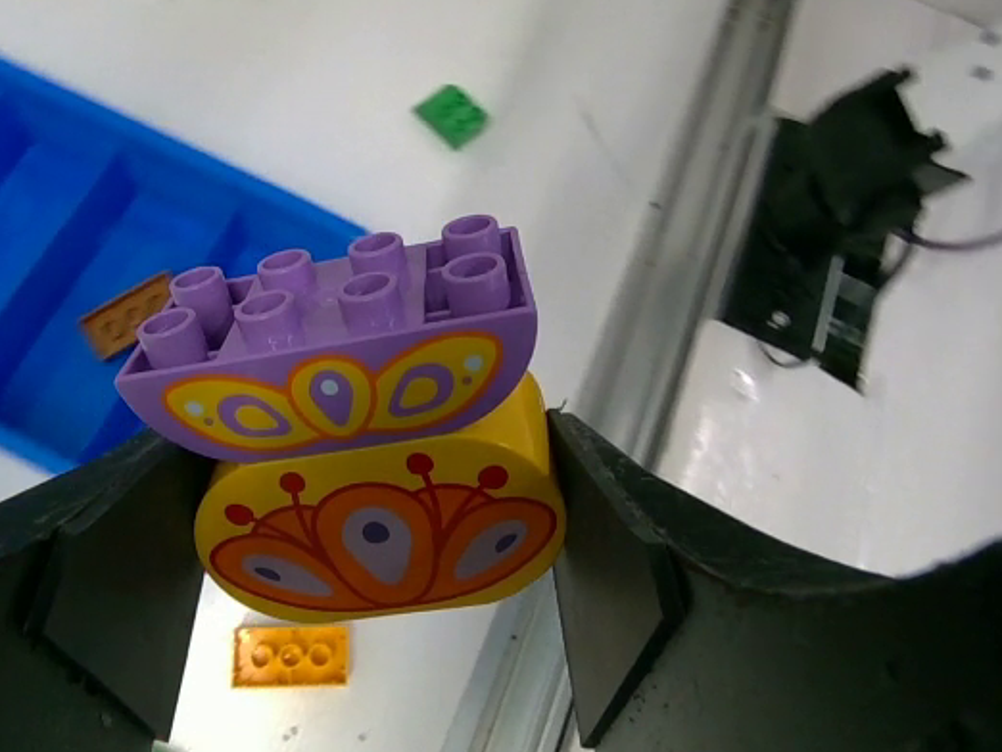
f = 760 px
Query: Using a camera frame where z increases straight out from the lens, is the z value of the purple lego at [386, 344] larger than that of the green brick at [452, 114]?
Result: No.
Query: Comparing closeness to the camera, which of these claims is a mistake: the purple lego at [386, 344] is nearer or the green brick at [452, 114] is nearer?
Result: The green brick is nearer.
